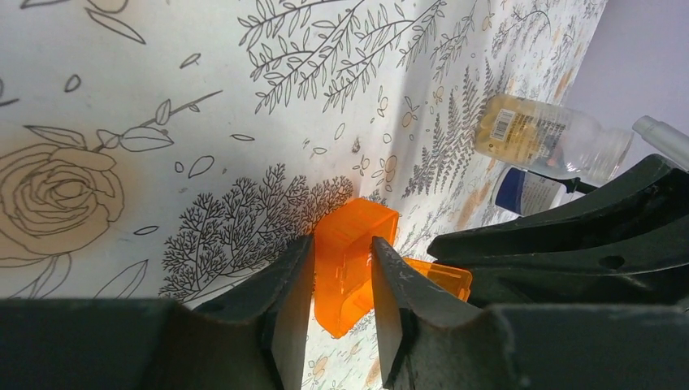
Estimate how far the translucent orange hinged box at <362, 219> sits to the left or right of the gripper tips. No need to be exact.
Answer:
Right: 1cm
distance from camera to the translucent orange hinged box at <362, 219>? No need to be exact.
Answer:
14cm
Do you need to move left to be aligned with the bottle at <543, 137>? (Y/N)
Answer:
N
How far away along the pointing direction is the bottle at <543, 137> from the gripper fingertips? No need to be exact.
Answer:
11cm
